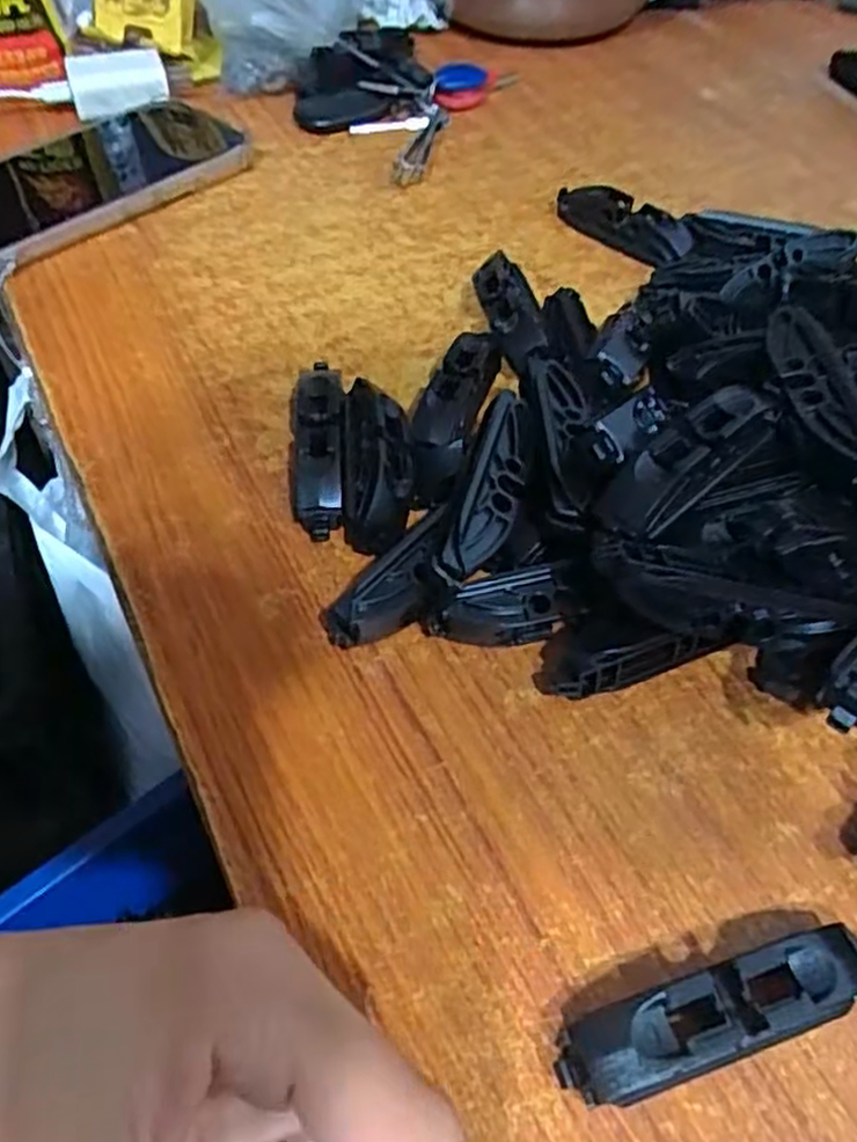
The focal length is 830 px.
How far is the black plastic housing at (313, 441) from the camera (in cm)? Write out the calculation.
Opposite edges: (318, 362), (315, 542)
Actual size ~ 6.6 cm
Size in pixels = sqrt((318 - 315)**2 + (542 - 362)**2) = 180 px
Distance from the camera = focal length * actual size / size in pixels = 830 * 6.6 / 180 = 30.4 cm
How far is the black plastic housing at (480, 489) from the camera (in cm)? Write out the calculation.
Opposite edges: (517, 396), (452, 585)
Actual size ~ 6.3 cm
Size in pixels = sqrt((517 - 452)**2 + (585 - 396)**2) = 200 px
Distance from the camera = focal length * actual size / size in pixels = 830 * 6.3 / 200 = 26.1 cm
